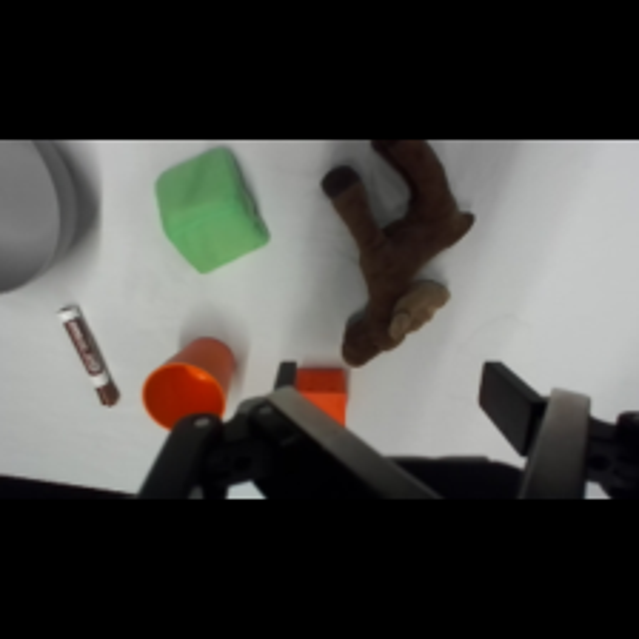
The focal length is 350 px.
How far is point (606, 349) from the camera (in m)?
0.404
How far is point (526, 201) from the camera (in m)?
0.346
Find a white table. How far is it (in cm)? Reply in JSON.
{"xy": [571, 243], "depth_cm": 36.0}
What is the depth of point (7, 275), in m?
0.327
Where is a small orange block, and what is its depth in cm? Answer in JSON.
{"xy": [323, 389], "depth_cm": 36.6}
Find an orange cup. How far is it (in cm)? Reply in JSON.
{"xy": [189, 383], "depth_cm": 38.3}
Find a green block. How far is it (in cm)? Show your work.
Pixel: (212, 209)
Edges: (167, 229), (250, 192)
Size in pixels = sqrt((250 - 167)^2 + (229 - 192)^2) = 91 px
Actual size: about 8.1 cm
Distance from the camera = focal length * actual size / size in pixels = 350 * 8.1 / 91 = 31.2 cm
